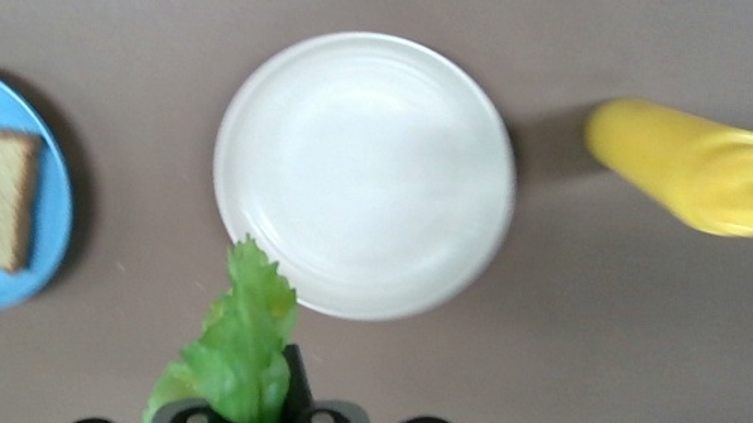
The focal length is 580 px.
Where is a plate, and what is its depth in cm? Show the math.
Location: (366, 161)
Edge pixels: (257, 71), (477, 275)
Apparent size = √((477 − 257)² + (275 − 71)²) = 300 px
True size ≈ 20.8 cm
Depth = focal length × true size ÷ apparent size = 580 × 20.8 ÷ 300 = 40.2 cm
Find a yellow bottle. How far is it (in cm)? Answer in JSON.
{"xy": [716, 173], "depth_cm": 23.9}
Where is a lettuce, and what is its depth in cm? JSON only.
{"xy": [236, 366], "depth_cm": 12.6}
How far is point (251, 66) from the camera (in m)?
0.417
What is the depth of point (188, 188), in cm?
44.8
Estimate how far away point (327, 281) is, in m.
0.430
